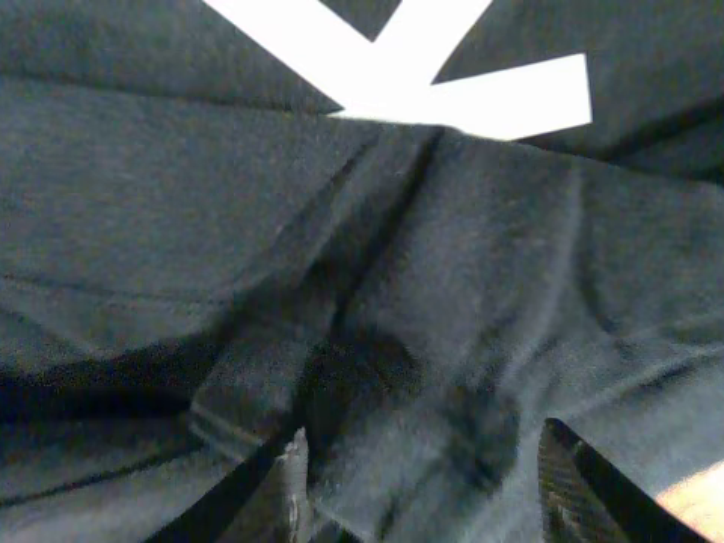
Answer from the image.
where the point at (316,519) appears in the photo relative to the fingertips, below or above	Below.
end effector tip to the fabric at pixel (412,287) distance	3.7 cm.
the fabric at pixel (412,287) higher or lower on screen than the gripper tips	Higher.
